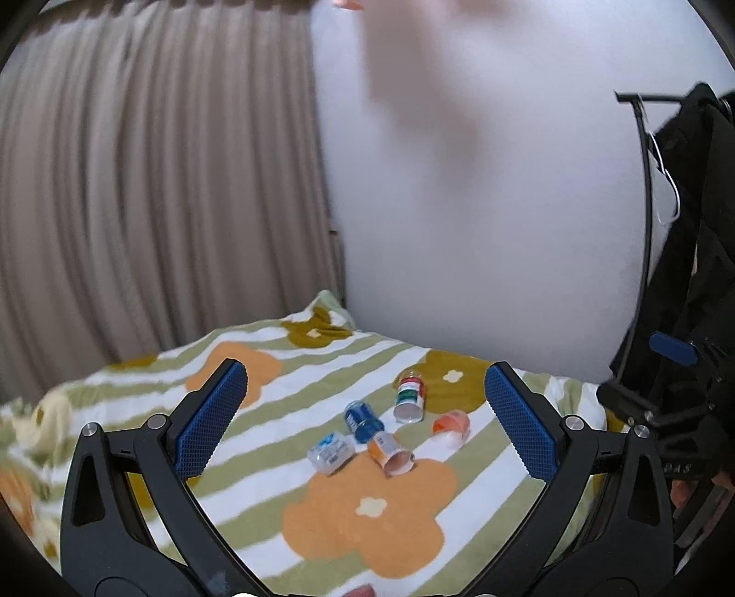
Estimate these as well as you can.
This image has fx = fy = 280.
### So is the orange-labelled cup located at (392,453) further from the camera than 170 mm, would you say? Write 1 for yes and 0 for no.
1

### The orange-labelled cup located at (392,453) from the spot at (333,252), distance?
811 mm.

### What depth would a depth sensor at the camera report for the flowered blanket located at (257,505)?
343 mm.

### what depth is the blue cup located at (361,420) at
504 mm.

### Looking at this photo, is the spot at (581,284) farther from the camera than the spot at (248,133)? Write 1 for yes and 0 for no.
0

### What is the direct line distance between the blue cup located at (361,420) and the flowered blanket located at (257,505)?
258 mm.

